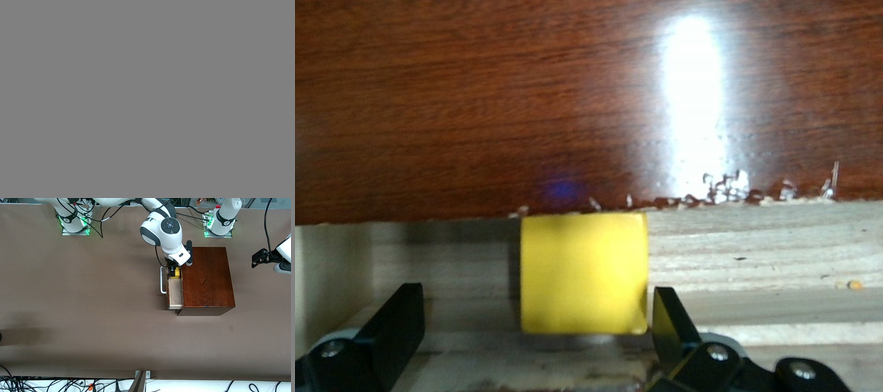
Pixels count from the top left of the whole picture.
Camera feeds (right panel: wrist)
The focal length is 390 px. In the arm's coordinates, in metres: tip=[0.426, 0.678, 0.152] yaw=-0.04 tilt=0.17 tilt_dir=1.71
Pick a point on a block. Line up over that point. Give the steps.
Block: pixel (583, 273)
Going straight down, the gripper lands at: (542, 295)
Gap right in the image: about 0.018 m
Gap up in the image: about 0.011 m
Image right, in the arm's axes = (cos(yaw), sin(yaw)) = (cos(-0.04), sin(-0.04)) = (0.999, -0.040)
Image up, in the arm's axes = (-sin(yaw), cos(yaw)) = (0.040, 0.999)
Move = gap right * image right + gap up * image up = 0.018 * (0.999, -0.040) + 0.011 * (0.040, 0.999) = (0.018, 0.010) m
Goal = tip + move = (0.426, 0.678) + (0.018, 0.010) = (0.444, 0.688) m
Distance to move = sqrt(0.018^2 + 0.010^2) = 0.021 m
Already lined up (within 0.02 m)? 0.021 >= 0.02, so no
